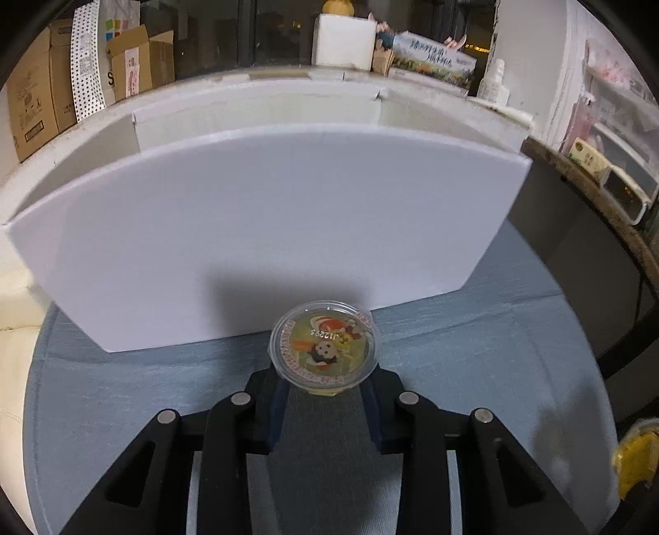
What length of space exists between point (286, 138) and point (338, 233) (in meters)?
0.05

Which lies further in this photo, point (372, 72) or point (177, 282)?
point (372, 72)

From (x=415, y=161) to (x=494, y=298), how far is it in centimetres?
16.4

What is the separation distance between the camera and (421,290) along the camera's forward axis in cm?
16.7

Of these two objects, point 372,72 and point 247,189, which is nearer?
point 247,189

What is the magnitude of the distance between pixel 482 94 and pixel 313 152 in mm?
803

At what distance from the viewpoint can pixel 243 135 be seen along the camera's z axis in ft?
0.21

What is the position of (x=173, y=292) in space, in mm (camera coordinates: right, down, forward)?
(-71, 4, 104)

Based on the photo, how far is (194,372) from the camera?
0.13 m

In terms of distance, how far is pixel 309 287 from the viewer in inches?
5.08

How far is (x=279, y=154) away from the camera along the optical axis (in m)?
0.07

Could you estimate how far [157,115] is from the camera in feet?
0.57

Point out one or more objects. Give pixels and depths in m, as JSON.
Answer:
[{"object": "white box", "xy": [264, 231], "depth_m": 0.094}, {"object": "blue table", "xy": [124, 391], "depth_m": 0.113}, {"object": "jelly cup", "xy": [324, 349], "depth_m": 0.105}]

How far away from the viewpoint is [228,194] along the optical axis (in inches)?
3.03

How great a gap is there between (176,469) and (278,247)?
9.0cm

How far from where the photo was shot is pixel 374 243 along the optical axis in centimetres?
11.6

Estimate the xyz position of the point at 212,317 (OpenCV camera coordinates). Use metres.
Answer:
(-0.061, 0.017, 0.126)

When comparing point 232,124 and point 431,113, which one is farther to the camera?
point 232,124
